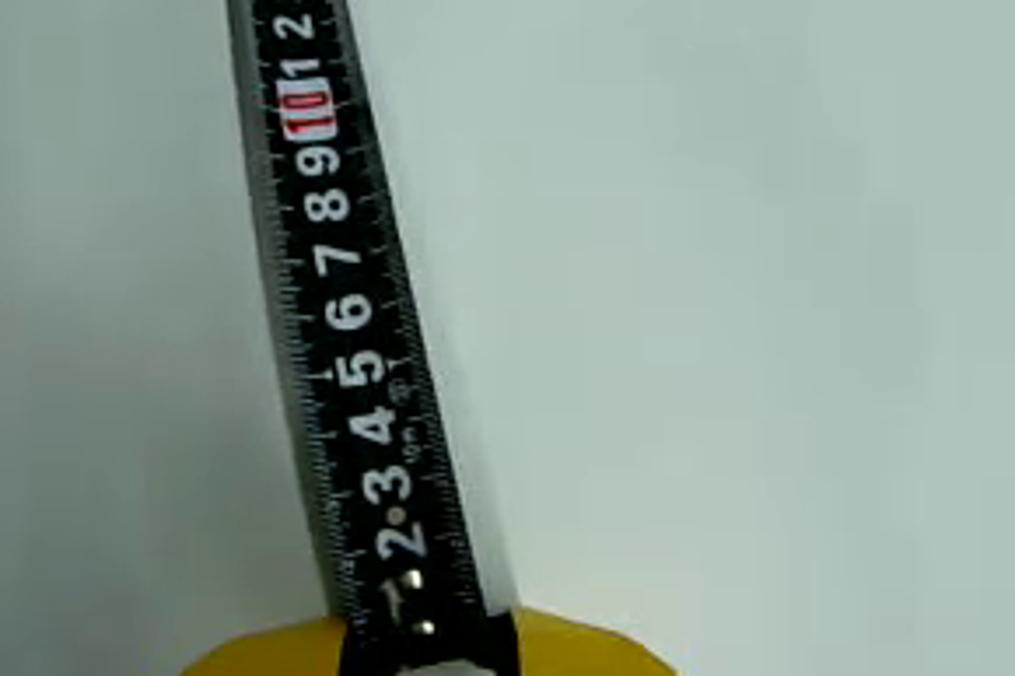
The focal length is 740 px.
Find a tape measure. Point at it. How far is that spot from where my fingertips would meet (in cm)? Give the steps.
Where the fingertips would meet: at (450, 588), depth ≈ 12.5 cm
Tape measure: at (355, 355), depth ≈ 11.8 cm
Forward = object depth - fingertip depth = 11.8 - 12.5 = -0.7 cm
Right of the fingertips ≈ -1.6 cm
Down from the fingertips ≈ -4.5 cm
Total distance = sqrt(forward^2 + right^2 + down^2) = sqrt((-0.7)^2 + (-1.6)^2 + (-4.5)^2) = 4.8 cm
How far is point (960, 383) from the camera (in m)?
0.142
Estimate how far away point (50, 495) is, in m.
0.130
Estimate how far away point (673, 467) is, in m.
0.136
